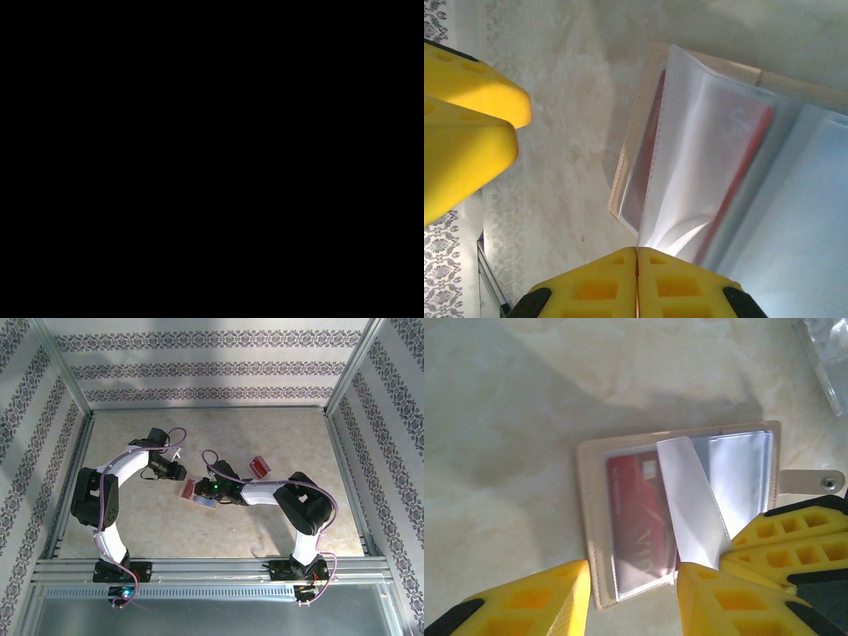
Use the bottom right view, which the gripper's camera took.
fingertips to the red credit card located at (x=636, y=510): 7 cm
